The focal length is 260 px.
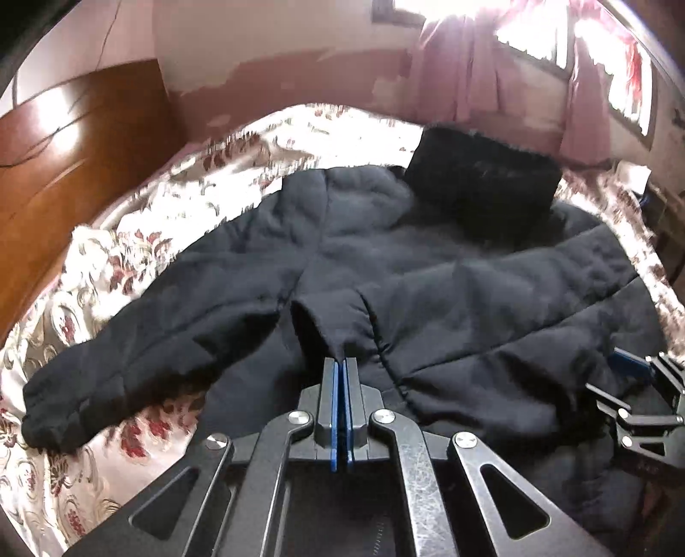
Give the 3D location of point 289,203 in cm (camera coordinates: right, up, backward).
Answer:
(-5.2, 9.9, -26.6)

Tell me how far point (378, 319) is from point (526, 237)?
26.5cm

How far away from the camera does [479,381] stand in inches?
5.35

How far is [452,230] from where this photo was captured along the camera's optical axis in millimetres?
268

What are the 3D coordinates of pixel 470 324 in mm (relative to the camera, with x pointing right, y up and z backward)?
(92, -19, -166)

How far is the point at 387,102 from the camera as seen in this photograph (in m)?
0.792

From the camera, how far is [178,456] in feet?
0.399

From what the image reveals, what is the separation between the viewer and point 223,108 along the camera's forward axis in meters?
0.805

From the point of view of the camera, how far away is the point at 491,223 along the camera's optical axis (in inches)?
10.81

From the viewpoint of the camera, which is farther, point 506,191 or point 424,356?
point 506,191

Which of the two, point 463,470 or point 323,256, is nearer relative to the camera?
point 463,470

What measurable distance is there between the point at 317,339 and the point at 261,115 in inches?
42.76

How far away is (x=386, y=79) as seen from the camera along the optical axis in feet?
2.362

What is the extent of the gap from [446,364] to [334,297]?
8.1cm

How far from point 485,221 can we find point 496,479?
0.300 m

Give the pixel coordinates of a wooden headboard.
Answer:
[76,163]

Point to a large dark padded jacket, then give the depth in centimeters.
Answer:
[448, 274], 19.0 centimeters

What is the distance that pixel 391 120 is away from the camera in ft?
2.188

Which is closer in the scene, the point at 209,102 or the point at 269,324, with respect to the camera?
the point at 269,324
